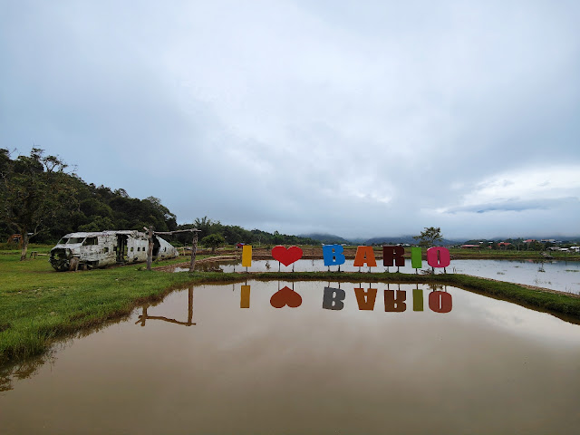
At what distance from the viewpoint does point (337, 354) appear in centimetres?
626

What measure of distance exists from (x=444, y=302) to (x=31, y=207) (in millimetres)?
32641

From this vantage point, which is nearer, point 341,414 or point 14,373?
point 341,414

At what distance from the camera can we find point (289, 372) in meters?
5.40

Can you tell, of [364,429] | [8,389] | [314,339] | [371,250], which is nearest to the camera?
[364,429]

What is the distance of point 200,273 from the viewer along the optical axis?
18406mm

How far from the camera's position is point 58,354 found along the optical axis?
621 cm

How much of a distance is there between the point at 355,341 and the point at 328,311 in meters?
3.01

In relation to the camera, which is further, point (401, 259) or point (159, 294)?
point (401, 259)

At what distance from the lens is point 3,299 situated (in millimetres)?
9328

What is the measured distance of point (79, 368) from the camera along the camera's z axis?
18.3ft

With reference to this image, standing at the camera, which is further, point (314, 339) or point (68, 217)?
point (68, 217)

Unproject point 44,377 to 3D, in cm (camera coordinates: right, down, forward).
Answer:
(-485, 317, 523)

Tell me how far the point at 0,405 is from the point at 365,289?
46.0ft

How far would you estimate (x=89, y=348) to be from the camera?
258 inches

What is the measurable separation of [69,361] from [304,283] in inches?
487

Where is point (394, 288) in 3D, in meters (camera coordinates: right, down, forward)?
(6.14, 4.17, 15.48)

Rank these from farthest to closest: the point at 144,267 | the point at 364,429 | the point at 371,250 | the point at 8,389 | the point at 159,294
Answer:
the point at 144,267 > the point at 371,250 > the point at 159,294 > the point at 8,389 > the point at 364,429

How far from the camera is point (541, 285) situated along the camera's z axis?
17.2m

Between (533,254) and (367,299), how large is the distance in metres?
58.8

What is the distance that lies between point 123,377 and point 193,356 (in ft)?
4.48

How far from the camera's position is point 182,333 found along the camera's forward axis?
24.8 feet

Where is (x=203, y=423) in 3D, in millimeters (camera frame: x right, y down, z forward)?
(-1298, 3092, 3959)
